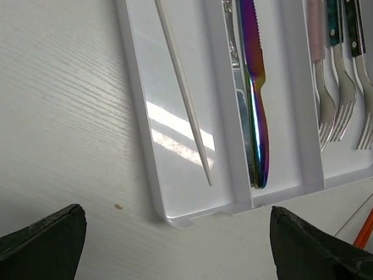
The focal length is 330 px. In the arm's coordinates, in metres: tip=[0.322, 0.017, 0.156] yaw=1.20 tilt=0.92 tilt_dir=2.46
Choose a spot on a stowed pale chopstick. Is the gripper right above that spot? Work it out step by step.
Stowed pale chopstick: at (184, 96)
Spot straight below the gripper: (119, 190)
Gap right in the image ≈ 0.057 m
Gap up in the image ≈ 0.083 m
Image right, in the arm's axes = (cos(yaw), sin(yaw)) = (cos(1.20), sin(1.20)) = (0.362, 0.932)
Image up, in the arm's axes = (-sin(yaw), cos(yaw)) = (-0.932, 0.362)
Move = gap right * image right + gap up * image up = 0.057 * (0.362, 0.932) + 0.083 * (-0.932, 0.362) = (-0.057, 0.083) m
Goal = tip + move = (0.322, 0.017) + (-0.057, 0.083) = (0.265, 0.100) m
Length of the move = sqrt((-0.057)^2 + 0.083^2) = 0.101 m
Lined up (within 0.02 m)? 0.101 >= 0.02, so no
